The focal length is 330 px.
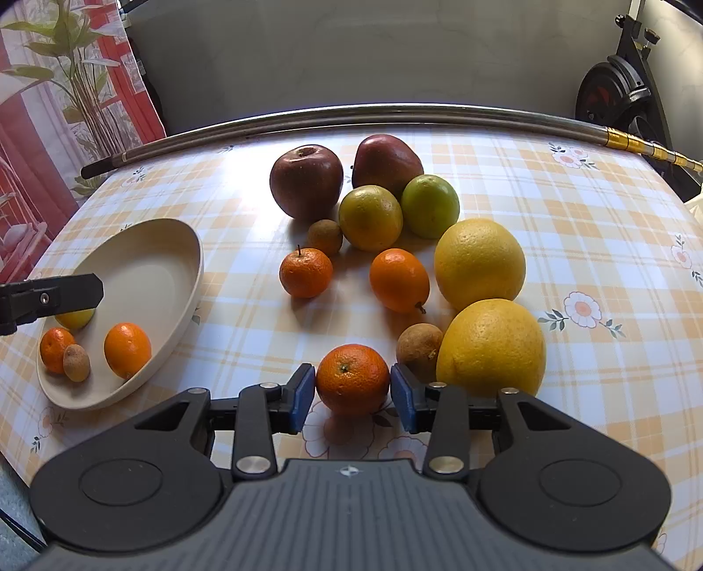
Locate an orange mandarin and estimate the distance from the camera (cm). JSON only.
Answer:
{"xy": [128, 350], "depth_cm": 17.4}

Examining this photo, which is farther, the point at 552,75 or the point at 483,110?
the point at 552,75

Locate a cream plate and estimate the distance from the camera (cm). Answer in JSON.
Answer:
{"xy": [145, 259], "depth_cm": 27.5}

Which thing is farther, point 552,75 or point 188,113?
point 188,113

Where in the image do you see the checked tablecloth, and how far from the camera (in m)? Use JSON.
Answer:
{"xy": [592, 219], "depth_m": 0.235}

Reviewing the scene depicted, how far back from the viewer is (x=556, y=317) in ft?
0.603

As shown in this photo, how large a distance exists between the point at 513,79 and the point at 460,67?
23.0cm

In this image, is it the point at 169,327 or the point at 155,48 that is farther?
the point at 155,48

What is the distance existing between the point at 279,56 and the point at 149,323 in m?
1.368

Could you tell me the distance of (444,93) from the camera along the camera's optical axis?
114.7 cm

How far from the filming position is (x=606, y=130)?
12.17 inches

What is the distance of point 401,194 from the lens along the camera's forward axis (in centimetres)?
24.2

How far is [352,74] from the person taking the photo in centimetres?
115.5

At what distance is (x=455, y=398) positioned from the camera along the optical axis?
86 mm

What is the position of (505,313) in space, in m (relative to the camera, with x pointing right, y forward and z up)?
(0.071, 0.137, -0.010)

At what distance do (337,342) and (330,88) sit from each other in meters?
1.362

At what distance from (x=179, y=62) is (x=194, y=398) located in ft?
5.679

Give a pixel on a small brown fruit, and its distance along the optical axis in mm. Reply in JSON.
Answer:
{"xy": [76, 363], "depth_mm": 185}

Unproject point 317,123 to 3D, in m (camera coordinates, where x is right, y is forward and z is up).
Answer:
(-0.043, 0.406, 0.229)

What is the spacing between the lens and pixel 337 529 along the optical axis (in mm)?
41

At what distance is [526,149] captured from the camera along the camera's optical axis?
31.8 cm
